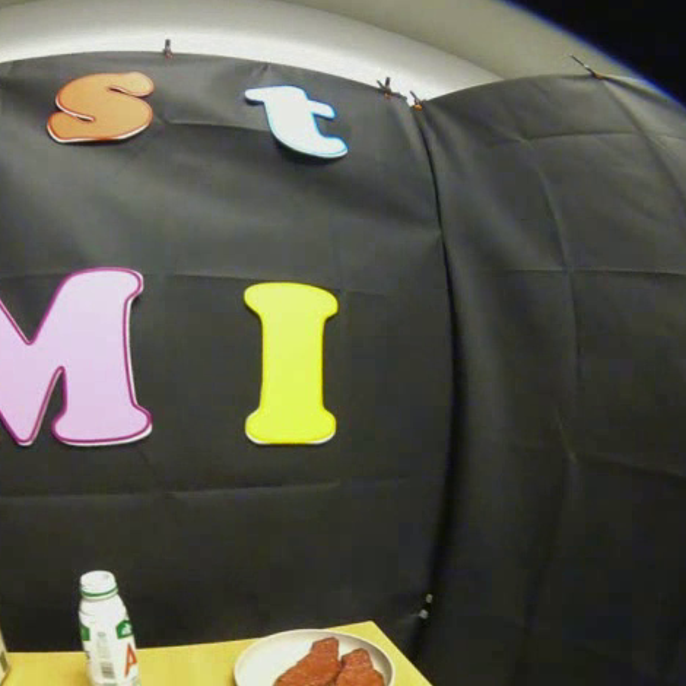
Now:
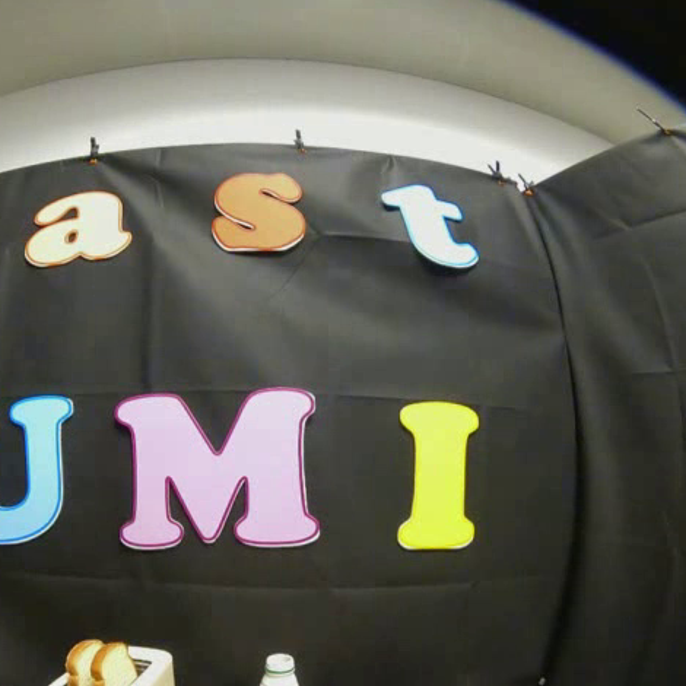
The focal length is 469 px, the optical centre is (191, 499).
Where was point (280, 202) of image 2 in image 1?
[128, 96]
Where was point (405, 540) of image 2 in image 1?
[253, 434]
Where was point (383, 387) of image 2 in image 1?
[225, 267]
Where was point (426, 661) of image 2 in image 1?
[290, 576]
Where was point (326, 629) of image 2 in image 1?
[169, 541]
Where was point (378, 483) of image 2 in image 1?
[219, 370]
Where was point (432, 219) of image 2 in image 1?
[299, 114]
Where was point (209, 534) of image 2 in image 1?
[25, 436]
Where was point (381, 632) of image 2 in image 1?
[235, 543]
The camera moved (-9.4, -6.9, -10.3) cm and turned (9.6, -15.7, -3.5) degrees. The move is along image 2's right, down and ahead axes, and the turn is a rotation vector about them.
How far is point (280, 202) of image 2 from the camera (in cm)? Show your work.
In image 1: (128, 96)
Lens distortion: too large to triangulate
Depth: about 85.5 cm
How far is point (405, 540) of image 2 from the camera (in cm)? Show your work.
In image 1: (253, 434)
Lens distortion: too large to triangulate
Depth: about 82.1 cm
